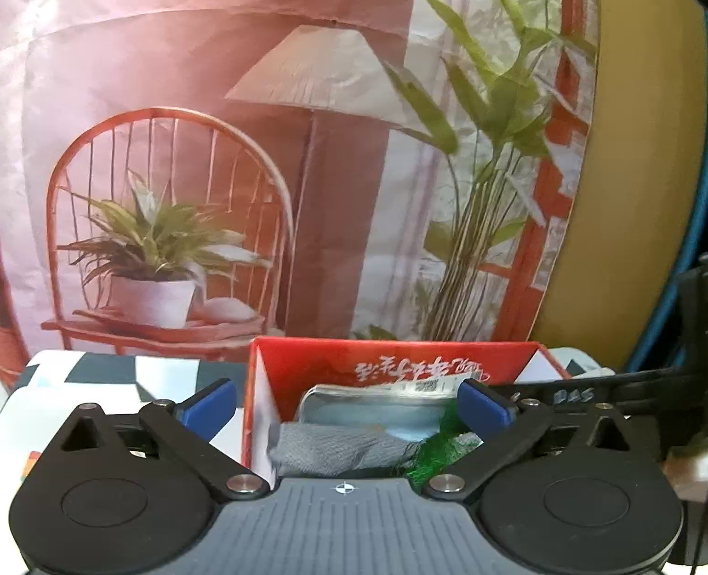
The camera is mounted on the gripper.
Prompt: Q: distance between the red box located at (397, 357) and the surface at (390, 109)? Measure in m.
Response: about 0.353 m

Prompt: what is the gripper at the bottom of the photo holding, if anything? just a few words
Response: nothing, it looks empty

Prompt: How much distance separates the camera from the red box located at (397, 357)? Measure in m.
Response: about 0.309 m

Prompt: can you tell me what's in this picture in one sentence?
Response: an open gripper with blue-padded fingers faces an open red box with a grey cloth and something green inside, on a checkered surface in front of a printed backdrop of a chair, plants and a lamp.

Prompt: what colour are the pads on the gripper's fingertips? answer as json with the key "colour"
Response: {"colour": "blue"}

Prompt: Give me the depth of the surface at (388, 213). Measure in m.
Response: about 0.529 m

